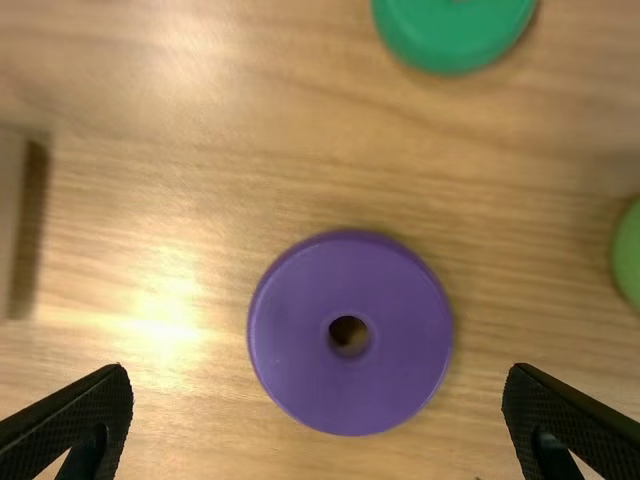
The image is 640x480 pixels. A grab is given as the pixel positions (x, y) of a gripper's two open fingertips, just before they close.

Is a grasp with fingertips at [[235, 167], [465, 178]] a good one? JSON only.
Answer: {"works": false, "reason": "misses"}

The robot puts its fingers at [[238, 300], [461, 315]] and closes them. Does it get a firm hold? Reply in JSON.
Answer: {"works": true}

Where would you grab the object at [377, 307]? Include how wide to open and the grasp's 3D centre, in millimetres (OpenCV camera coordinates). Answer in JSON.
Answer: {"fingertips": [[236, 323], [462, 328]], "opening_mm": 90, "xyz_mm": [13, 34, 155]}

